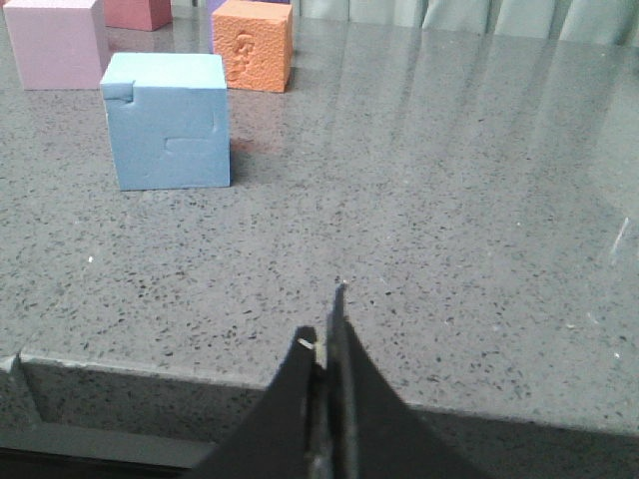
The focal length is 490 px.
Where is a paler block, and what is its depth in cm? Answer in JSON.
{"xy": [165, 99], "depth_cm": 25.3}
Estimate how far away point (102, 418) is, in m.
0.18
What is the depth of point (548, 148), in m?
0.37
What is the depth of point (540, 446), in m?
0.17
